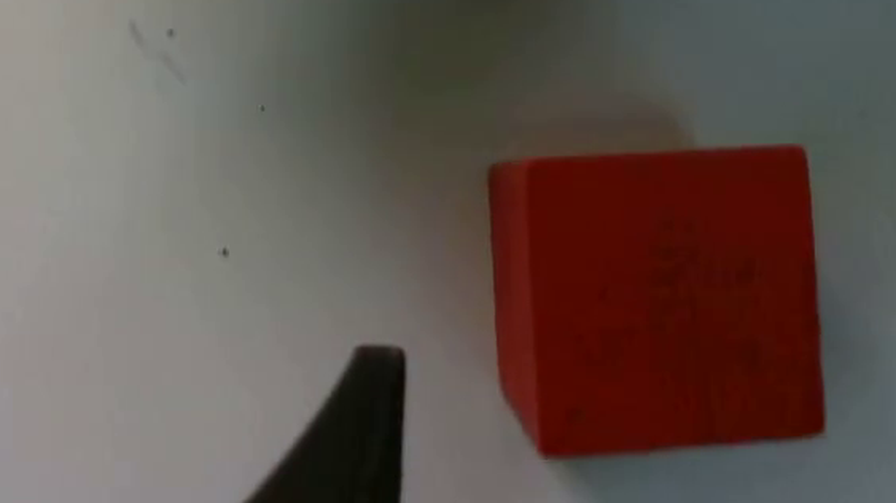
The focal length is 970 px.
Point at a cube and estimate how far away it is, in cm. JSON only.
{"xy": [656, 298], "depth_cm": 16.2}
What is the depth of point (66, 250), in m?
0.200
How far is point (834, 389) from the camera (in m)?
0.215
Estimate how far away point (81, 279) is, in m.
0.200
